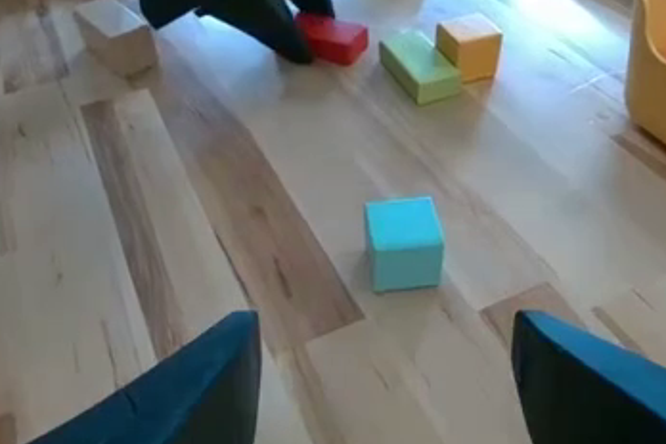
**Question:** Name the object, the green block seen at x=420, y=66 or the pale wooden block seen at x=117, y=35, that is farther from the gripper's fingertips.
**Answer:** pale wooden block

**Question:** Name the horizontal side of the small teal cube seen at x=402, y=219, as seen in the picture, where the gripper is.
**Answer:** left

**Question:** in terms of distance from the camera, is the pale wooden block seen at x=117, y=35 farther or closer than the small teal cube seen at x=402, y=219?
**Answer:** farther

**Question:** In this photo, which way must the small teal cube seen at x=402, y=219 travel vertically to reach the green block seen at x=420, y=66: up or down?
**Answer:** up

